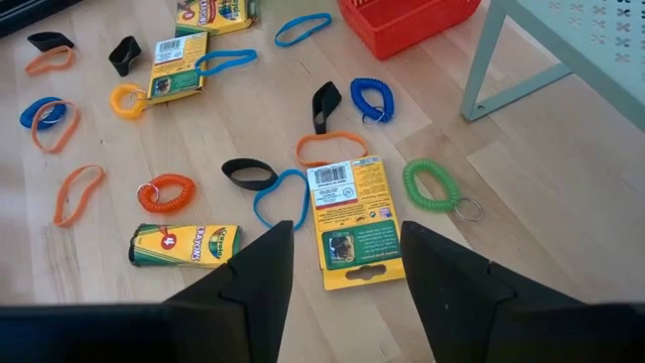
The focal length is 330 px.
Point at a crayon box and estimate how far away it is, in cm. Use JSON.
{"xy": [359, 222], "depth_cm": 28.1}
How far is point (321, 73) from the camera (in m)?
0.374
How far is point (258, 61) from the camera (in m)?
0.398
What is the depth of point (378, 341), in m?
0.251
